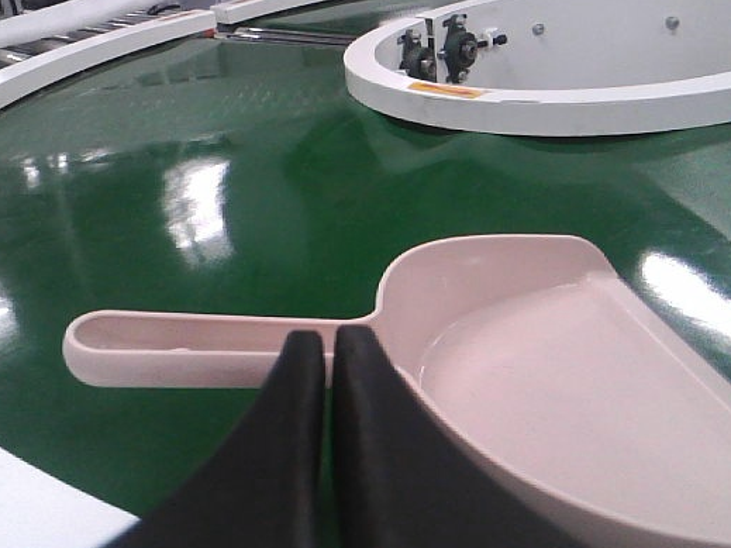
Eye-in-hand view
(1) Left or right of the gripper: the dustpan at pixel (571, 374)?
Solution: right
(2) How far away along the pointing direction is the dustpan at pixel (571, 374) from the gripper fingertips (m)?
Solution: 0.189 m
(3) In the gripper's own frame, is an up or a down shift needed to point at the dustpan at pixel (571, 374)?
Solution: down
